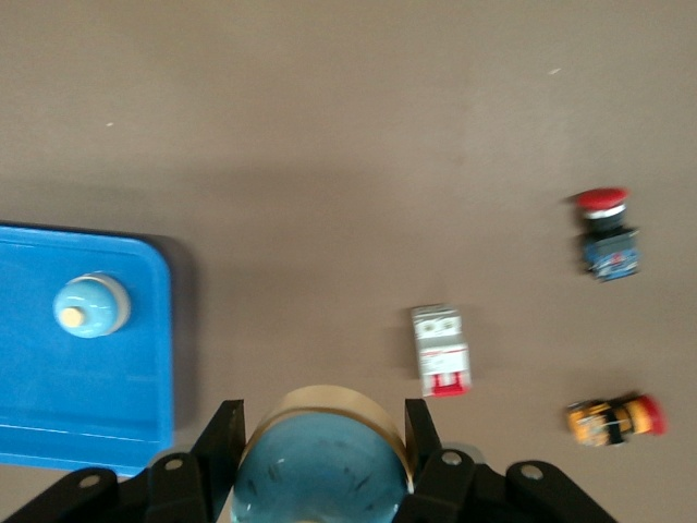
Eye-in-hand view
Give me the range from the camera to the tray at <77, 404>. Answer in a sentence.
The tray at <77, 404> appears at a camera distance of 46 centimetres.
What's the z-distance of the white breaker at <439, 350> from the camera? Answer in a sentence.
Measured from the camera, the white breaker at <439, 350> is 36 centimetres away.
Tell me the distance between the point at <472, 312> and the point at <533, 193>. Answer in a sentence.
The segment joining the point at <472, 312> and the point at <533, 193> has a length of 13 centimetres.
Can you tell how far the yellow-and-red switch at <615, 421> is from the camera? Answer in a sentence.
By my estimate, the yellow-and-red switch at <615, 421> is 41 centimetres from the camera.
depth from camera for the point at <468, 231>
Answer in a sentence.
From the viewpoint of this photo, the point at <468, 231> is 40 centimetres away.
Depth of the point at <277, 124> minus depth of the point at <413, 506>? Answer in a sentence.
The distance from the camera to the point at <277, 124> exceeds that to the point at <413, 506> by 30 centimetres.
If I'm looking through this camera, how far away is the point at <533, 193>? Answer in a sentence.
The distance between the lens and the point at <533, 193> is 39 centimetres.
